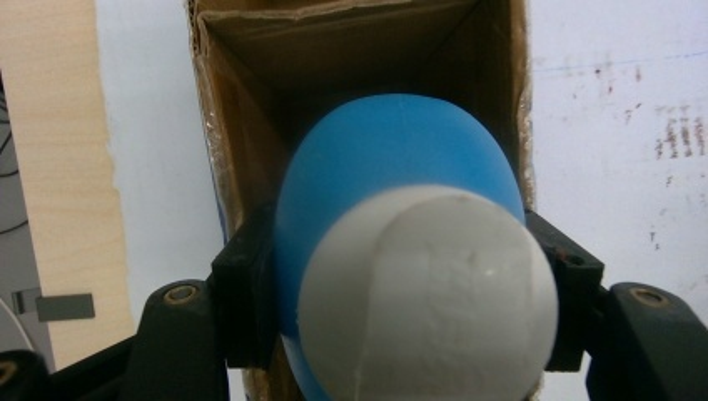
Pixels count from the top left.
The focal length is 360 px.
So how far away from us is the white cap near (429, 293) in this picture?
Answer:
I'd estimate 5.4 cm.
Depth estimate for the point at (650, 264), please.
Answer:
The point at (650, 264) sits about 28.4 cm away.
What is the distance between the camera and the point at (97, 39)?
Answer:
25.5 cm, roughly.
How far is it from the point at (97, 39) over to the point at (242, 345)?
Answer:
About 28.2 cm apart.
